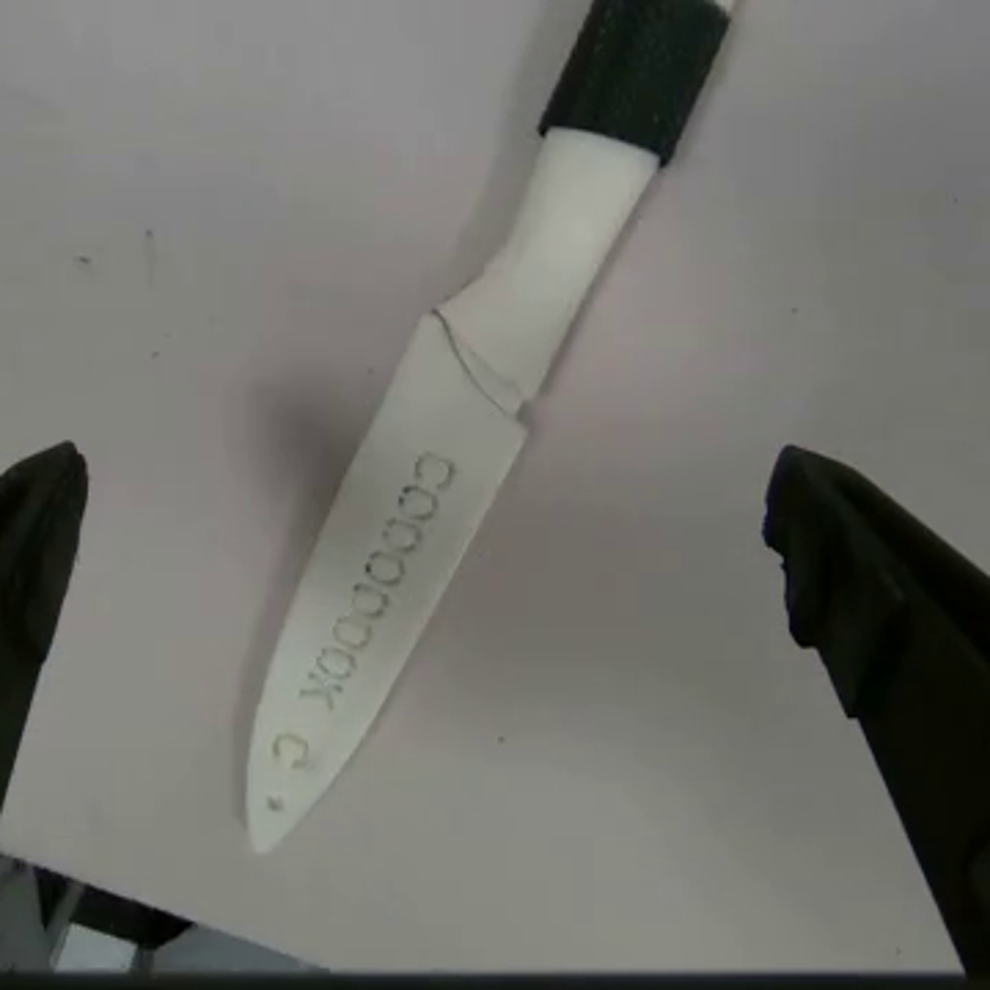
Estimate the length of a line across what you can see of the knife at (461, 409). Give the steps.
Real size: about 2.5 cm
Opposite edges: (394, 375), (524, 441)
Size in the image = sqrt((524 - 394)^2 + (441 - 375)^2) = 146 px
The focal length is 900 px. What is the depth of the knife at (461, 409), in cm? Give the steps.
Distance = focal length * real size / size in the image = 900 * 2.5 / 146 = 15.4 cm
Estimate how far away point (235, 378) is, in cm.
16.0
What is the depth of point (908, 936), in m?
0.19
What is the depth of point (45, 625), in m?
0.11
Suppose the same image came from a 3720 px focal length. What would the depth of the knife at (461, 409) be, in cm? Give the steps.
Distance = focal length * real size / size in the image = 3720 * 2.5 / 146 = 63.7 cm
